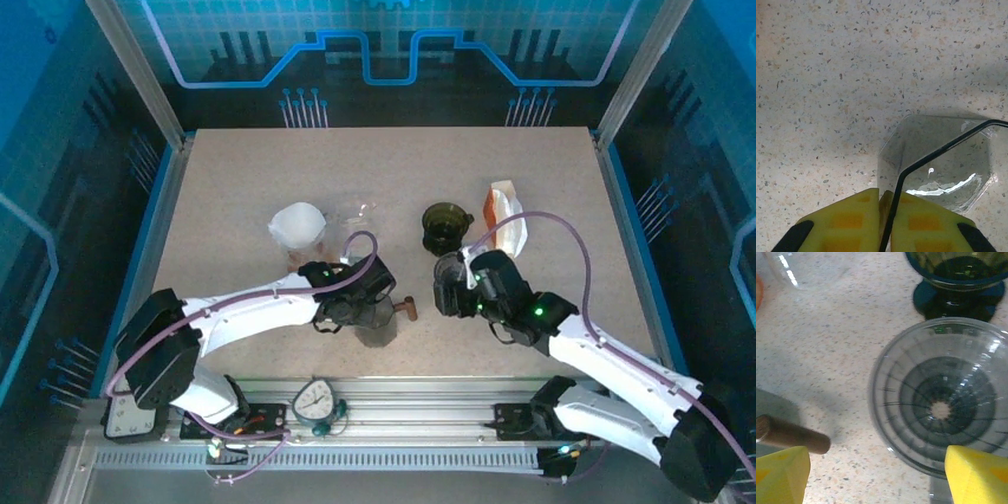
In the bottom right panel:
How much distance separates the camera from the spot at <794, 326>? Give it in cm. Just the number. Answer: 27.8
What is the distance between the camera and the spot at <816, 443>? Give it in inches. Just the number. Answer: 7.0
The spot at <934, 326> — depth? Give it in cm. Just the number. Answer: 14.9
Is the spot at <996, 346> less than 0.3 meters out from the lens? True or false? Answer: True
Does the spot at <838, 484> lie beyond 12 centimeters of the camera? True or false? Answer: True
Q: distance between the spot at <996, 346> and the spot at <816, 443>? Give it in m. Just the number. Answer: 0.159
